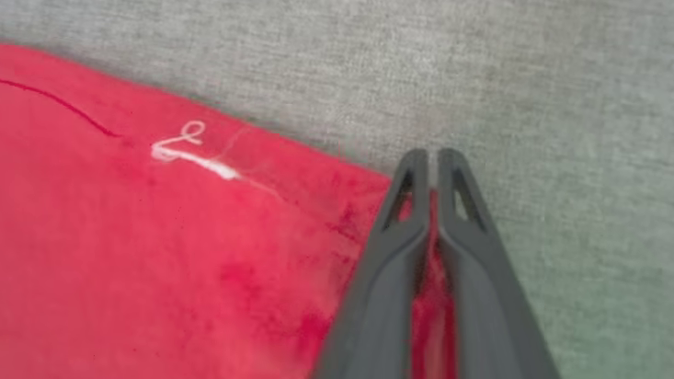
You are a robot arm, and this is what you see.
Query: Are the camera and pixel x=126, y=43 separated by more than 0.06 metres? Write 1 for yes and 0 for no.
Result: 1
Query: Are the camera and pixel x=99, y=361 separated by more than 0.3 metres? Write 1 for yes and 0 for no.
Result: 0
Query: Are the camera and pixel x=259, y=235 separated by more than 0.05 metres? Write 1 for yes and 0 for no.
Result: 1
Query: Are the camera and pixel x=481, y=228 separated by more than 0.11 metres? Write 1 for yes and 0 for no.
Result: 0
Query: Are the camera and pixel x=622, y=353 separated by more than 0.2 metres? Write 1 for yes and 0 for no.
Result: 0
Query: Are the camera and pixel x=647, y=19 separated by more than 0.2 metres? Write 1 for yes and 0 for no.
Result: 0
